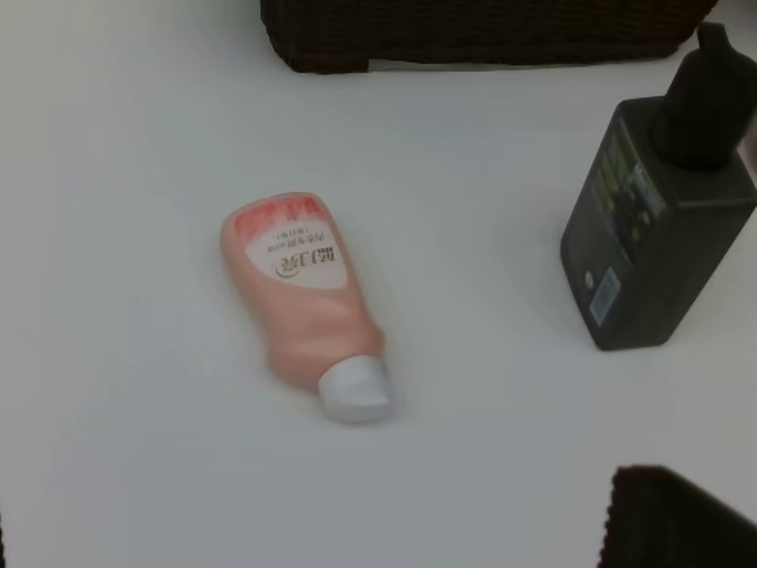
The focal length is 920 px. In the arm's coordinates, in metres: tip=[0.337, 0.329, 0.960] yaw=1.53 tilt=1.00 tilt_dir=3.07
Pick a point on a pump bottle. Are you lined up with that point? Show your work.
Pump bottle: pixel (658, 232)
Where the gripper would land, going straight down: below the picture
Offset right in the picture ≈ 0.150 m
Offset up in the picture ≈ 0.168 m
Picture right, in the arm's axes = (cos(yaw), sin(yaw)) = (cos(1.53), sin(1.53)) = (0.041, 0.999)
Picture up, in the arm's axes = (-sin(yaw), cos(yaw)) = (-0.999, 0.041)
Move = offset right * picture right + offset up * picture up = 0.150 * (0.041, 0.999) + 0.168 * (-0.999, 0.041) = (-0.162, 0.157) m
New position = tip + move = (0.337, 0.329) + (-0.162, 0.157) = (0.175, 0.486) m
Distance to move = sqrt((-0.162)^2 + 0.157^2) = 0.226 m
Lined up (within 0.02 m)? 0.226 >= 0.02, so no
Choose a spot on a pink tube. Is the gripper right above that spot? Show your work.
Pink tube: pixel (308, 308)
Where the gripper would land, going straight down: below the picture
Offset right in the picture ≈ 0.022 m
Offset up in the picture ≈ 0.168 m
Picture right, in the arm's axes = (cos(yaw), sin(yaw)) = (cos(1.53), sin(1.53)) = (0.041, 0.999)
Picture up, in the arm's axes = (-sin(yaw), cos(yaw)) = (-0.999, 0.041)
Move = offset right * picture right + offset up * picture up = 0.022 * (0.041, 0.999) + 0.168 * (-0.999, 0.041) = (-0.167, 0.029) m
New position = tip + move = (0.337, 0.329) + (-0.167, 0.029) = (0.170, 0.358) m
Distance to move = sqrt((-0.167)^2 + 0.029^2) = 0.169 m
Lined up (within 0.02 m)? 0.169 >= 0.02, so no
